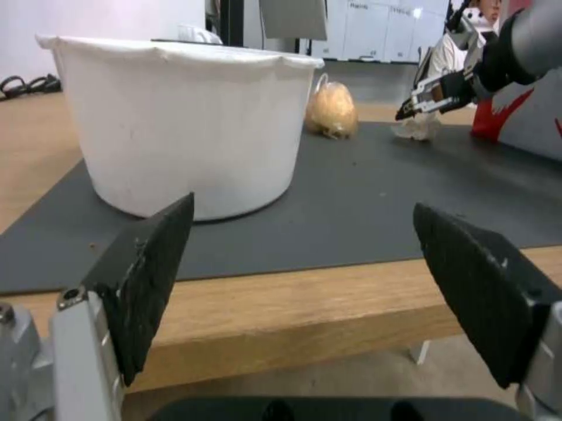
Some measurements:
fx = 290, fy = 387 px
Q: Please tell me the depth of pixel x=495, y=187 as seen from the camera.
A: The distance between the camera and pixel x=495, y=187 comes out to 333 mm.
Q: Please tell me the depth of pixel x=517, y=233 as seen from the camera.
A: The distance between the camera and pixel x=517, y=233 comes out to 247 mm.
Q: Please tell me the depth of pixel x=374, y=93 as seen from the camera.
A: The distance between the camera and pixel x=374, y=93 comes out to 3058 mm.
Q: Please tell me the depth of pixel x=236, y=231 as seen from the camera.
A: The distance between the camera and pixel x=236, y=231 comes out to 217 mm.
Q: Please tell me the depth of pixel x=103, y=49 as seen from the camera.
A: The distance between the camera and pixel x=103, y=49 comes out to 166 mm.
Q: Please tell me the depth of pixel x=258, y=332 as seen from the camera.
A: The distance between the camera and pixel x=258, y=332 comes out to 151 mm.
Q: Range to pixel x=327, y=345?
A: The z-distance from the camera to pixel x=327, y=345 is 164 mm.
